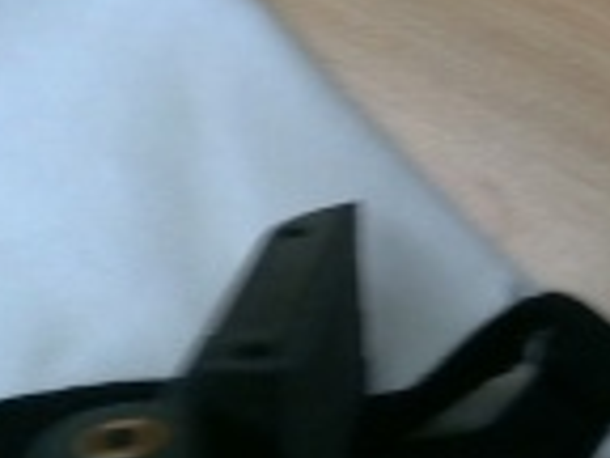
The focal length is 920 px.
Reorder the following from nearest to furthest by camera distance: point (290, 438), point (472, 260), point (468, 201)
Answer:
point (290, 438), point (472, 260), point (468, 201)

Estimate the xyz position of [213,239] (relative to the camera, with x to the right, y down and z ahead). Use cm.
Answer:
(-0.9, 0.1, 10.3)

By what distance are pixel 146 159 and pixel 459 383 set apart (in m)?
0.045

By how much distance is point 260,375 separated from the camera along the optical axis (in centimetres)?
6.7

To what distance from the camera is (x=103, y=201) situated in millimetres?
108

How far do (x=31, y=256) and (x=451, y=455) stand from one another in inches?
2.00

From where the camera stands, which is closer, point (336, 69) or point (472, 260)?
point (472, 260)

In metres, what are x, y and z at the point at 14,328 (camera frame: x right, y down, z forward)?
(-0.030, 0.010, 0.103)

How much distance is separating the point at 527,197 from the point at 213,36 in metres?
0.045

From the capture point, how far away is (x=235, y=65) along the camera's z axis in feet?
0.376

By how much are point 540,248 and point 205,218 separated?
4.2 cm

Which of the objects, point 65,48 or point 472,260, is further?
point 65,48

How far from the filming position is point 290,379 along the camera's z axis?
0.069 m

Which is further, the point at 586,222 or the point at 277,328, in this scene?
the point at 586,222

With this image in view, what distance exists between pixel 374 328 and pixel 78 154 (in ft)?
0.135

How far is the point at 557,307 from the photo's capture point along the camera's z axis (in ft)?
0.291

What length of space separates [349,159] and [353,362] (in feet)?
0.082

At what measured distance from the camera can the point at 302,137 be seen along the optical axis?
10.7 cm

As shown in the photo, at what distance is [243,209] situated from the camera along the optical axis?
0.104 meters

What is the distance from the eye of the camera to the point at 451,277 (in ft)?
0.313

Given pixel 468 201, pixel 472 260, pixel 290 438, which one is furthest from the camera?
pixel 468 201

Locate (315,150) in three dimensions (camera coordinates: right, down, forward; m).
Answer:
(0.002, -0.009, 0.106)

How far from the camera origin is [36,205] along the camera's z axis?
109 millimetres
